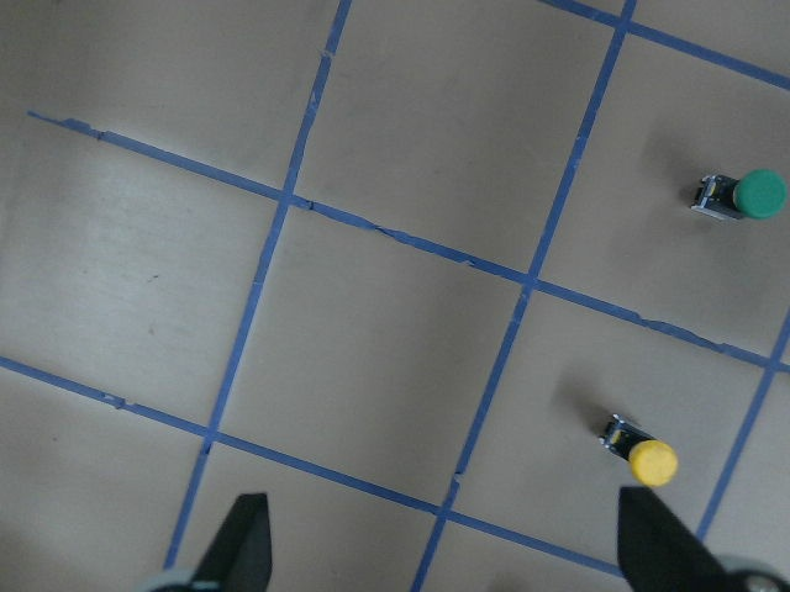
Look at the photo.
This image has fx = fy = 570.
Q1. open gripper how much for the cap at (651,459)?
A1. 3.9 cm or so.

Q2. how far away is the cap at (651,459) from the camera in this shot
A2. Roughly 46.9 cm.

